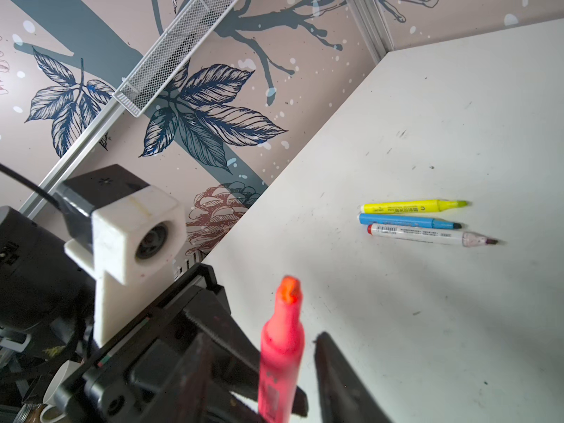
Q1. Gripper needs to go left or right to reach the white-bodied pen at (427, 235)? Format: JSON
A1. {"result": "right"}

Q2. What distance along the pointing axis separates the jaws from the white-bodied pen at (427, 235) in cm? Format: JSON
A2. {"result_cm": 16.7}

